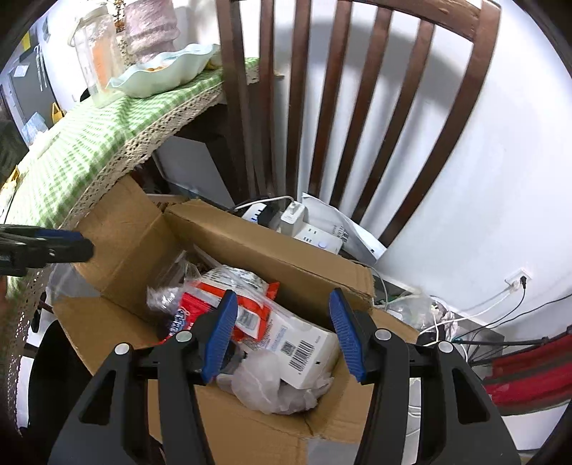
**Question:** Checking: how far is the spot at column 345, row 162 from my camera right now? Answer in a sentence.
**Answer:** The distance between the camera and the spot at column 345, row 162 comes out to 33.1 centimeters.

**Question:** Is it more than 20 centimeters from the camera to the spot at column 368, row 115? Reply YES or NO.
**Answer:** YES

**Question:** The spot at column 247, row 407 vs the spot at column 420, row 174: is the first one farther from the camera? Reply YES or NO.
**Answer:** NO

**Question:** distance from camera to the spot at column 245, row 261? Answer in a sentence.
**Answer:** Seen from the camera, the spot at column 245, row 261 lies at a depth of 27.3 centimeters.

